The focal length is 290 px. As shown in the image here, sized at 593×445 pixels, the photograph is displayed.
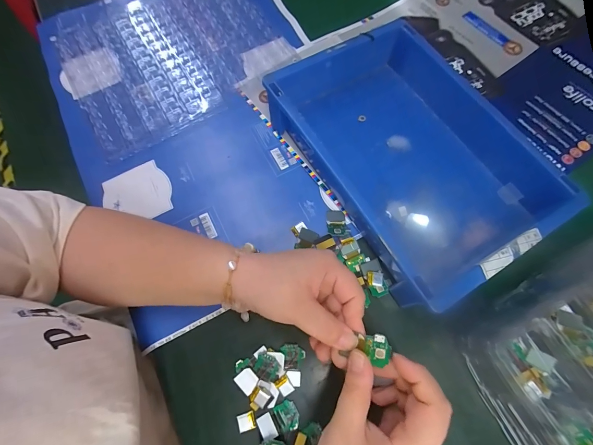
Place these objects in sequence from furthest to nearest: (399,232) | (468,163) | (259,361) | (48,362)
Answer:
1. (468,163)
2. (399,232)
3. (259,361)
4. (48,362)

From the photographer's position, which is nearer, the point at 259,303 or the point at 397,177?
the point at 259,303

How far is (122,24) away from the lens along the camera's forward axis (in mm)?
451

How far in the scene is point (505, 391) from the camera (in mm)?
244

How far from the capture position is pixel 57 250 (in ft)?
0.881

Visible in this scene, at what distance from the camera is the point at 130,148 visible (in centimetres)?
38.3

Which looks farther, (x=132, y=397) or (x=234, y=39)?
(x=234, y=39)

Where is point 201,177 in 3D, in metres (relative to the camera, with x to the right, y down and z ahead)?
(-0.120, -0.057, 0.373)

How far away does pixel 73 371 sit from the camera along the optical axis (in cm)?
19.7

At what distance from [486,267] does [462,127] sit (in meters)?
0.209

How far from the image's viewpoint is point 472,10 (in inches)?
19.26

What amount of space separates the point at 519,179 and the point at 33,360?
47.0 centimetres

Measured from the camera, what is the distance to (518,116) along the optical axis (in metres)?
0.411

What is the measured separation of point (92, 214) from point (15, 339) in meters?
0.138

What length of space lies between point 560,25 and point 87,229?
0.717 metres

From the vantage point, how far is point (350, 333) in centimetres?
22.8

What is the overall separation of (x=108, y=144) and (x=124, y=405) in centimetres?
31.8

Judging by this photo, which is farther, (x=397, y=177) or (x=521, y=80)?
(x=521, y=80)

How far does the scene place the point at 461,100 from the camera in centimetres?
37.1

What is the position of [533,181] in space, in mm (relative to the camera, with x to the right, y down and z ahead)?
(265, -46, 324)

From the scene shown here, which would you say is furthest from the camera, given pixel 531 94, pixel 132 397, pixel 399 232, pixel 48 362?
pixel 531 94

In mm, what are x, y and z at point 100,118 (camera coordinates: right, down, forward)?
(-264, -141, 404)

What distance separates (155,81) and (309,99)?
8.91 inches
